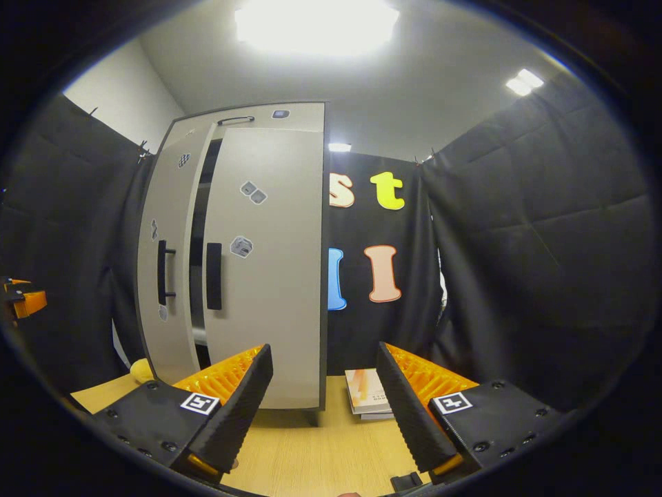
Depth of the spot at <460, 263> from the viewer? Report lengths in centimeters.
87.9 cm
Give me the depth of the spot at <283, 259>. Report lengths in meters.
0.425 m
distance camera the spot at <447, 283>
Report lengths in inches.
37.9 in
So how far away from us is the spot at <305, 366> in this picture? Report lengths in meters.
0.414 m
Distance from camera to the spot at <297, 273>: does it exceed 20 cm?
yep
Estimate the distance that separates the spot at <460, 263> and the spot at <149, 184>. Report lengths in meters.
1.232 m
